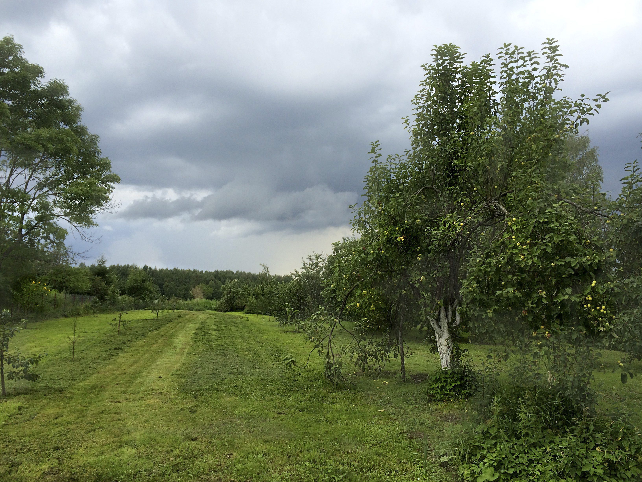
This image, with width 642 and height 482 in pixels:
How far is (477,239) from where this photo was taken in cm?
819

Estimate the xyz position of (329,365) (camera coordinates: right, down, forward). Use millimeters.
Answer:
(228, 3163, 9086)

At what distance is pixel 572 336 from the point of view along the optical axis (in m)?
4.68

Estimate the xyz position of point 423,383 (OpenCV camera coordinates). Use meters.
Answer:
(2.85, 3.96, 9.91)

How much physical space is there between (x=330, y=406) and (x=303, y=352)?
778 centimetres

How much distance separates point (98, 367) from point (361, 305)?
850 cm

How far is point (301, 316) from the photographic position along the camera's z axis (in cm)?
2344

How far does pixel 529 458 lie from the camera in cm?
467

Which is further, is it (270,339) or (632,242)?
(270,339)

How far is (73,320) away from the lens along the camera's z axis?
837 inches

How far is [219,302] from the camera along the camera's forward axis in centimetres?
4784

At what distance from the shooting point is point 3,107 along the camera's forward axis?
2164cm

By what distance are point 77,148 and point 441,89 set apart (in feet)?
87.7

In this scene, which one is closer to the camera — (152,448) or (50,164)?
(152,448)

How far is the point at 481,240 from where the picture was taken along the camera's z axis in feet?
25.1

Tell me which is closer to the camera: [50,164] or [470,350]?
[470,350]

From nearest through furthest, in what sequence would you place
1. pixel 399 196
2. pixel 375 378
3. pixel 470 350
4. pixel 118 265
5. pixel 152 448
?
pixel 152 448 < pixel 399 196 < pixel 375 378 < pixel 470 350 < pixel 118 265

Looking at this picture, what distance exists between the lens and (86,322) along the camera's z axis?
21.0 metres

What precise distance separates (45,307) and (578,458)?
27.7m

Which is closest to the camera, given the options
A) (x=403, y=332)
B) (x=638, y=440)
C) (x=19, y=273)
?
(x=638, y=440)

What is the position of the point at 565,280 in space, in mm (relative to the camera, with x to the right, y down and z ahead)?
(3321, 541, 4836)

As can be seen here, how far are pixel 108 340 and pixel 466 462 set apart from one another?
15.5 m

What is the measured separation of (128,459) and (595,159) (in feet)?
81.9
